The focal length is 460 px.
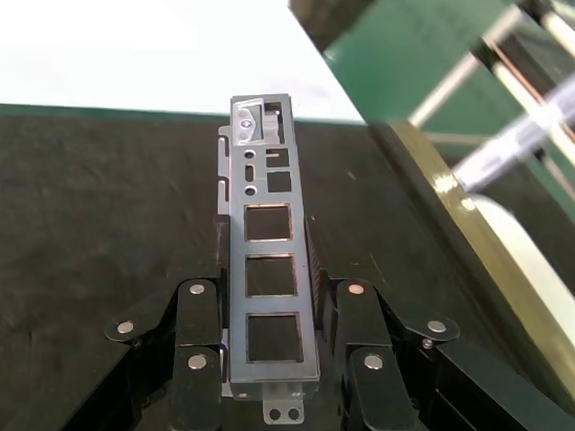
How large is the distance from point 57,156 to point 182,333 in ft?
0.56

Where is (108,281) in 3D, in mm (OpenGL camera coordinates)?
(-84, -31, -206)

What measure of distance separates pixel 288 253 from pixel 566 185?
61.22 inches

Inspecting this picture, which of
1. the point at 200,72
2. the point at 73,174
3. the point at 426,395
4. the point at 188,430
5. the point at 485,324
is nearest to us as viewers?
the point at 188,430

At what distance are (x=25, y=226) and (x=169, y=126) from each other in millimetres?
114

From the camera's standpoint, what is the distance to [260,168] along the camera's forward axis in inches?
6.79

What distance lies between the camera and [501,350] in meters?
0.30

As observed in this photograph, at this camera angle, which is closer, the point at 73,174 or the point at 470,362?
the point at 470,362

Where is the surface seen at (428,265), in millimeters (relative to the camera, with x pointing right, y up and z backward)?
(98, -35, -329)

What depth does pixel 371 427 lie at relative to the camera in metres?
0.08

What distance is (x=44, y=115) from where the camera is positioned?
241mm

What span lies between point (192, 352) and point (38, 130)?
194mm

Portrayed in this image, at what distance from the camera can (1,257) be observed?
0.613ft

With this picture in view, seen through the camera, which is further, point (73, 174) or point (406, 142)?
point (406, 142)

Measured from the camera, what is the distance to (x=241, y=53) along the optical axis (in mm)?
597

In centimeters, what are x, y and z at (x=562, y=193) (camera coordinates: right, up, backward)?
(81.9, 6.6, -145.1)

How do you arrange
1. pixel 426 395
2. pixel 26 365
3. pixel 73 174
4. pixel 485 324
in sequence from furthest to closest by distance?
pixel 485 324, pixel 73 174, pixel 26 365, pixel 426 395

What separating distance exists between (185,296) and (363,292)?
1.82 inches

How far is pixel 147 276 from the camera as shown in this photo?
8.57 inches

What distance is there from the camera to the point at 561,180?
146.7cm

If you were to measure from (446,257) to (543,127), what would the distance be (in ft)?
0.66

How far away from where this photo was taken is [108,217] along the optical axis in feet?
0.74

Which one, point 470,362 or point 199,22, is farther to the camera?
point 199,22
